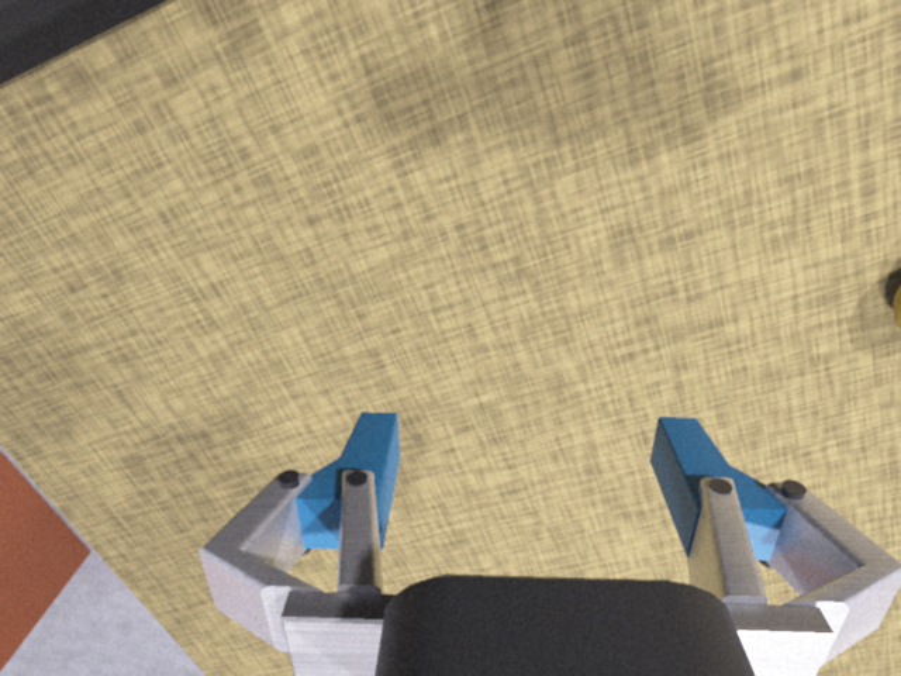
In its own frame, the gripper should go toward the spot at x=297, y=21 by 9.0 cm to the left and 9.4 cm up.
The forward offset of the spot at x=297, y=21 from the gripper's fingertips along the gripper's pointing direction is 15.1 cm.
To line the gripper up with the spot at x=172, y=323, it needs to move 17.5 cm to the left.
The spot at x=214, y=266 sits 20.9 cm from the gripper's fingertips.
